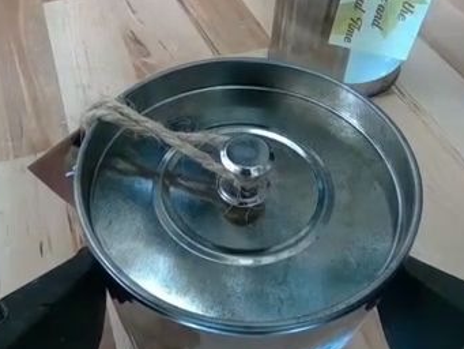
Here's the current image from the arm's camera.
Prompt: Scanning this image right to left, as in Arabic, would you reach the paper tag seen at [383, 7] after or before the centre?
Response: before

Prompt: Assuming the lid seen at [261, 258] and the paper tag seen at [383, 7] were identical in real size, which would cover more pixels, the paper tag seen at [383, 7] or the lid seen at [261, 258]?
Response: the lid

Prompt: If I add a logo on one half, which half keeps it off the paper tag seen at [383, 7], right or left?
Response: left

